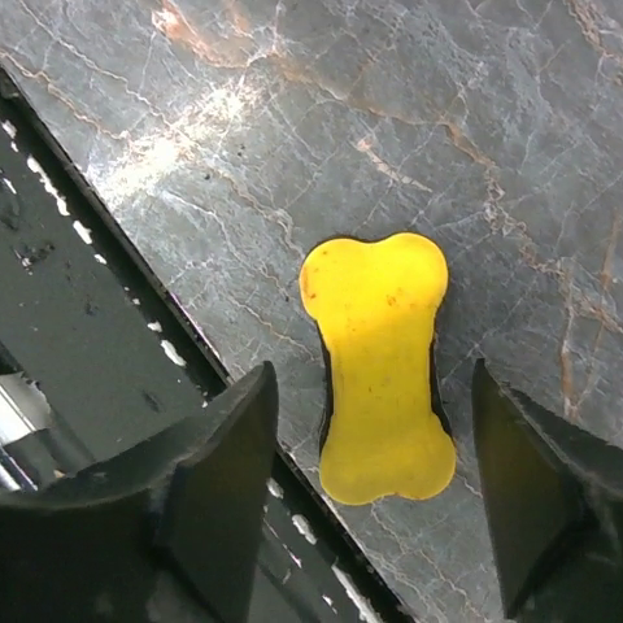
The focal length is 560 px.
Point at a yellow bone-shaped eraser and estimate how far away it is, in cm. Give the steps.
Location: (377, 370)
Endpoints: (370, 241), (392, 495)
Size in pixels = √((392 − 370)² + (495 − 241)²) = 255 px
Actual size ≈ 6.8 cm
Distance = focal length × actual size ÷ size in pixels = 560 × 6.8 ÷ 255 = 14.9 cm
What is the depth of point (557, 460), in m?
0.085
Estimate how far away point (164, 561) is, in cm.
7.5
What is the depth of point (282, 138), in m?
0.152
